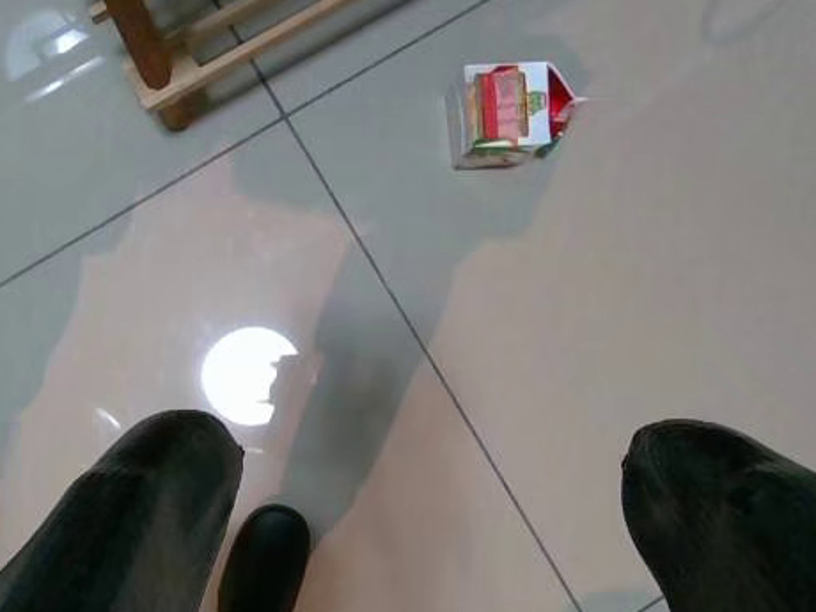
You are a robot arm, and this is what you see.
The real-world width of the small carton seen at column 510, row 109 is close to 10.7 centimetres.
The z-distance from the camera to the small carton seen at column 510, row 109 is 60.6 centimetres.
